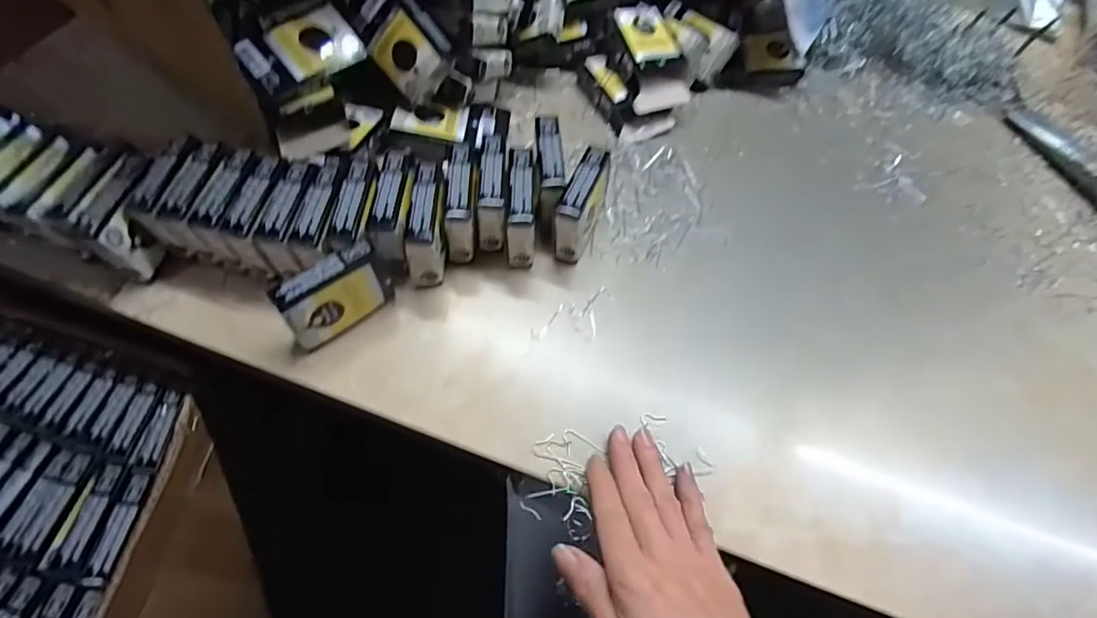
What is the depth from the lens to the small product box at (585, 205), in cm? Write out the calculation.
Opposite edges: (603, 149), (557, 260)
Actual size parallel to the image plane ≈ 9.2 cm
Apparent size = √((603 - 557)² + (260 - 149)²) = 120 px
Focal length ≈ 530 px
Distance = focal length · actual size / apparent size = 530 · 9.2 / 120 = 40.6 cm
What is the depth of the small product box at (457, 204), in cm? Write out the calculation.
Opposite edges: (458, 144), (460, 263)
Actual size parallel to the image plane ≈ 9.1 cm
Apparent size = √((460 - 458)² + (263 - 144)²) = 119 px
Distance = focal length · actual size / apparent size = 530 · 9.1 / 119 = 40.5 cm
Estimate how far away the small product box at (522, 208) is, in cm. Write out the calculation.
Opposite edges: (520, 149), (520, 268)
Actual size parallel to the image plane ≈ 9.0 cm
Apparent size = 268 - 149 = 119 px
Distance = focal length · actual size / apparent size = 530 · 9.0 / 119 = 40.1 cm
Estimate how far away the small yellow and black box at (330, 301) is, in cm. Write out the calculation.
Opposite edges: (285, 321), (384, 263)
Actual size parallel to the image plane ≈ 7.7 cm
Apparent size = √((384 - 285)² + (321 - 263)²) = 115 px
Distance = focal length · actual size / apparent size = 530 · 7.7 / 115 = 35.5 cm
